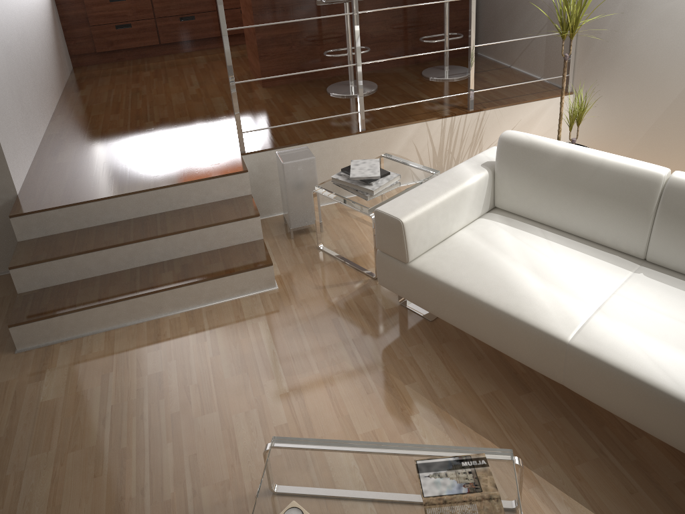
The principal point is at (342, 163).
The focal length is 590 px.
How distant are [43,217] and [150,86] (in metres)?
2.17

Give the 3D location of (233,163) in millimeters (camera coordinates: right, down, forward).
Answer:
(-619, 2, 3314)

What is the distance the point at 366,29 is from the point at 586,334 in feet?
10.8

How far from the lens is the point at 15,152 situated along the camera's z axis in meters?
3.24

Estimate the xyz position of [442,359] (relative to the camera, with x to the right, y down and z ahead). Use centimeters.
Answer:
(41, 81, 243)

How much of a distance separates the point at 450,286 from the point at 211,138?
78.7 inches

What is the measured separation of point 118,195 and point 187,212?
36 centimetres

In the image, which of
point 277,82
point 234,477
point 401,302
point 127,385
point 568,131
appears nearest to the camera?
point 234,477

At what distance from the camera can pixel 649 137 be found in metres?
3.44

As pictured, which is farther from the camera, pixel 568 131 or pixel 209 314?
pixel 568 131

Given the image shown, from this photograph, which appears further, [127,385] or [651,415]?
[127,385]

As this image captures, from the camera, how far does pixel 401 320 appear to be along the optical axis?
8.77ft

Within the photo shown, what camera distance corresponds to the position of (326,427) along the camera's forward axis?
2.16 metres

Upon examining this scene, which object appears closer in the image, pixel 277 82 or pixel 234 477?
pixel 234 477

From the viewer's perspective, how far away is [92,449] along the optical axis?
2.14 meters

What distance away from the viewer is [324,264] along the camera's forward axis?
3134 millimetres

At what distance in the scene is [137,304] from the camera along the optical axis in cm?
276

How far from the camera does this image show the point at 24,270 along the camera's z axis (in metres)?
2.79

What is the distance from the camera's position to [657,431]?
1.78 m

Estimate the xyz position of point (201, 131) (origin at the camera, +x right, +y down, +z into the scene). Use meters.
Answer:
(-0.92, -0.21, 3.84)

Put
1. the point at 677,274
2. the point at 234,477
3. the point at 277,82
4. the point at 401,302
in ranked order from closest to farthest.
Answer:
the point at 234,477 → the point at 677,274 → the point at 401,302 → the point at 277,82

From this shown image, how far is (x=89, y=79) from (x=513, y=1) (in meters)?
3.72

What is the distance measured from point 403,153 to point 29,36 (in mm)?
2775
